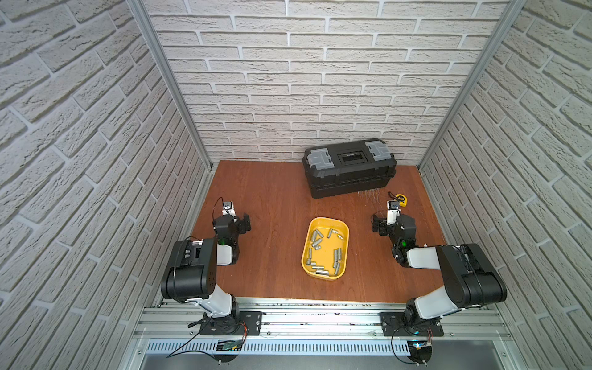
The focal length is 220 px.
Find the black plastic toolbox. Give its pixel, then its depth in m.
(335, 170), 0.974 m
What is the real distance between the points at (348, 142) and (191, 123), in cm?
76.5
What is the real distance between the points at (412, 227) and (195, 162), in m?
1.031
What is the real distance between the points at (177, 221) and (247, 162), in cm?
46.1
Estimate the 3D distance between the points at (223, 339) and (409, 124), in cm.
116.5
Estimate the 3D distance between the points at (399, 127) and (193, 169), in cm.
104.4
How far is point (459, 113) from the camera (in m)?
0.982
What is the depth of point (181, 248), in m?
0.508
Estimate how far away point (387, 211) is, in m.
0.853
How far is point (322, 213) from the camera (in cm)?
104.6
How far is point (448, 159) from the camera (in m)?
1.052
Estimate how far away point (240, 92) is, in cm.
94.9
